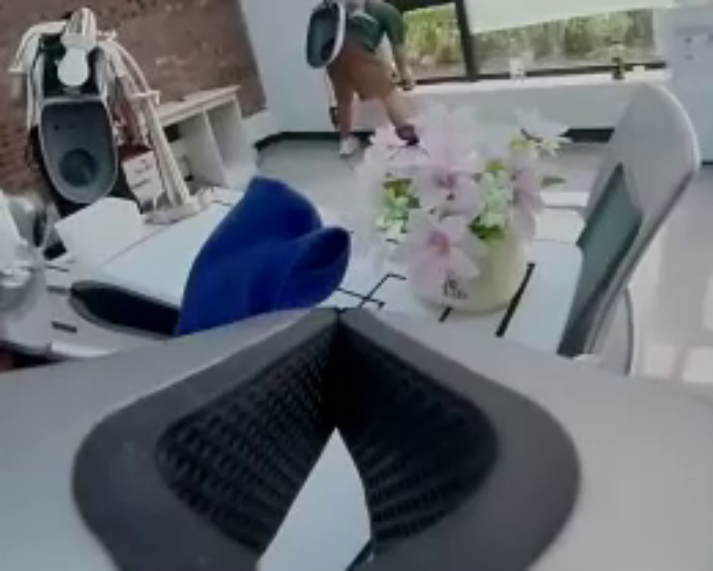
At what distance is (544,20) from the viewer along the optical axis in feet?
7.392

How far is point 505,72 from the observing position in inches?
104.11

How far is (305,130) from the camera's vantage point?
364.5cm

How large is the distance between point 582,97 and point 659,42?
2.157 feet

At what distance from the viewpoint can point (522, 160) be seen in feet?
1.105

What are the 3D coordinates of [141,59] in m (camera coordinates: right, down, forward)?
(-1.699, -1.609, 2.620)

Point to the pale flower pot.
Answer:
(484, 278)

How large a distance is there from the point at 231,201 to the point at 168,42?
2.867 meters

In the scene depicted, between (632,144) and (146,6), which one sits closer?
(632,144)

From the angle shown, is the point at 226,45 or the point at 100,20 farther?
the point at 226,45

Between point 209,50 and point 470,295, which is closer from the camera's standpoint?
point 470,295

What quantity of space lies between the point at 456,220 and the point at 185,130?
321.5 centimetres

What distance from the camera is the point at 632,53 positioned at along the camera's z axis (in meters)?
2.111

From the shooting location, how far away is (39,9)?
6.406ft

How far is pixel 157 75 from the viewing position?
2.766 m

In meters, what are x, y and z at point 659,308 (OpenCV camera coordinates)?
(1.043, 0.156, 1.340)

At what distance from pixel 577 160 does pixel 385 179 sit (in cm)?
235.8

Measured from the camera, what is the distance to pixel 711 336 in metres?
1.183
